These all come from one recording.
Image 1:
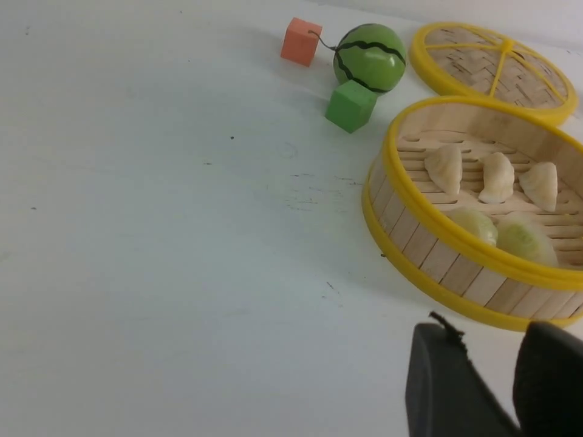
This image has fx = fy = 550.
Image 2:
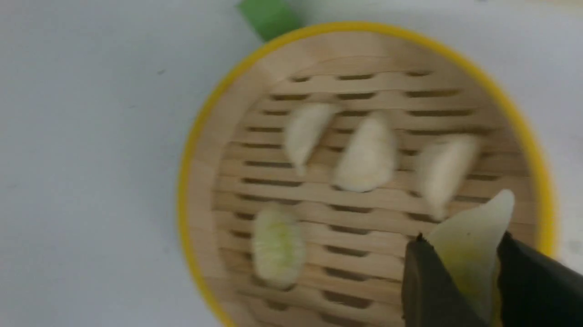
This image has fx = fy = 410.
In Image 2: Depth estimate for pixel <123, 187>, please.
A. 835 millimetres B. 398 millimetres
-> B
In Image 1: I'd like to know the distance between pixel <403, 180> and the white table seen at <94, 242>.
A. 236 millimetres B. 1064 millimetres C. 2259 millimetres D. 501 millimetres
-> A
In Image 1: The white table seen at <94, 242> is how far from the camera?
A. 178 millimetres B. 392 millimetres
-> B
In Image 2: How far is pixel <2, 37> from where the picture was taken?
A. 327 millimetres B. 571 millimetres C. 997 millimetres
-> B
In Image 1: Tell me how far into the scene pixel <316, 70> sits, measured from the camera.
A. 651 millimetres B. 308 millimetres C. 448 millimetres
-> A
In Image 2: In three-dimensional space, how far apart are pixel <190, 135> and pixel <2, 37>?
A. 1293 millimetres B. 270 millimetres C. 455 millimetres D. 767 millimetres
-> C
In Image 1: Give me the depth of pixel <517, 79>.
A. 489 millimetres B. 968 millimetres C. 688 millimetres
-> C
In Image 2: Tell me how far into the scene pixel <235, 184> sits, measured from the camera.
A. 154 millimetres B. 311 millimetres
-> B
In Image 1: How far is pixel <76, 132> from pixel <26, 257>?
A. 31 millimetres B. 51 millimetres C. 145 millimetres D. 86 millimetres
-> C
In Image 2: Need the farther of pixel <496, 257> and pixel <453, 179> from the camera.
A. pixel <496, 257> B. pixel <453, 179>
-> B
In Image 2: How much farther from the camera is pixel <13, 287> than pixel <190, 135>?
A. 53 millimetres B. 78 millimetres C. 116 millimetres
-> C
